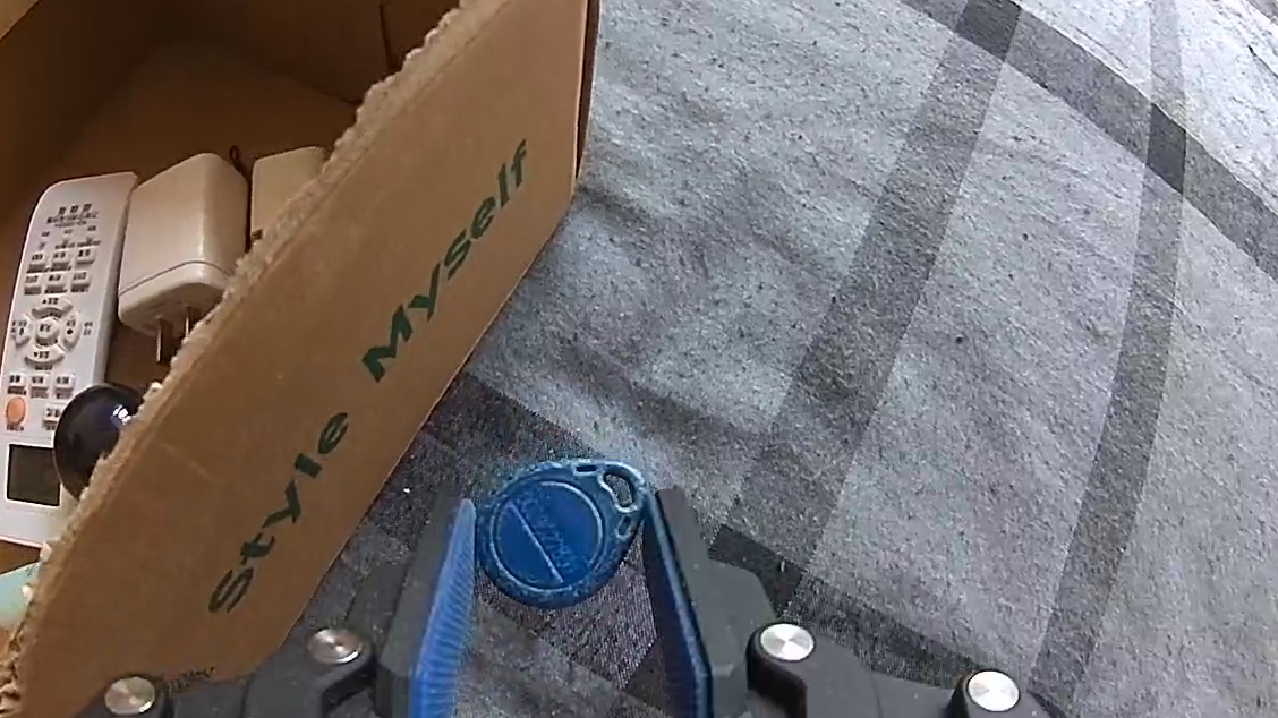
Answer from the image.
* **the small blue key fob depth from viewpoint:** 12cm
